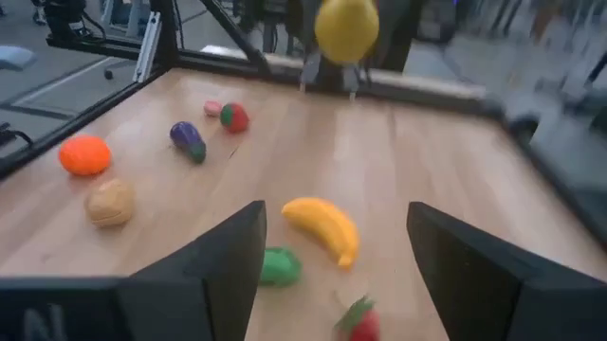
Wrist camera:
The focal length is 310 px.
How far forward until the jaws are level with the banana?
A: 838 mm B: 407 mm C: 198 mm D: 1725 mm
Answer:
C
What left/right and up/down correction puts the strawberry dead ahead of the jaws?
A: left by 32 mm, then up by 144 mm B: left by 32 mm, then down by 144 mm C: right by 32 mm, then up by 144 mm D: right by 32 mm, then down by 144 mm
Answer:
D
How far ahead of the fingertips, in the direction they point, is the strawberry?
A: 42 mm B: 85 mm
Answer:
B
